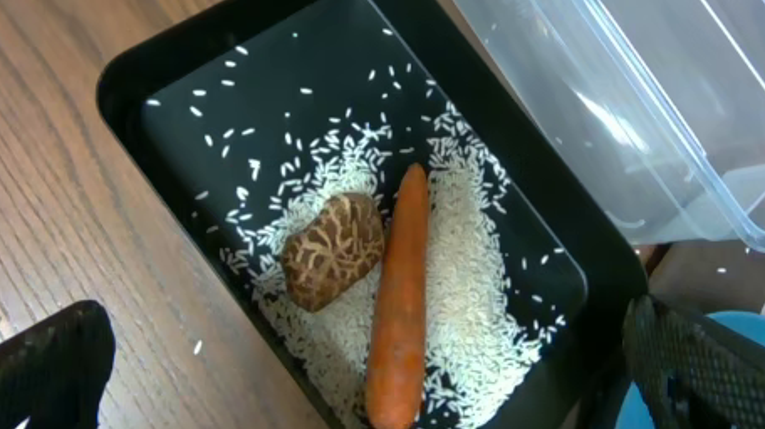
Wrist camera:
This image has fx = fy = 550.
The gripper lines up with the shallow black rectangular tray at pixel [306, 19] by moving to the left.
Sliding the shallow black rectangular tray at pixel [306, 19] over to the carrot would move it in the image in this vertical direction: down.
With respect to the fingertips, the carrot shows up on the right side of the frame.
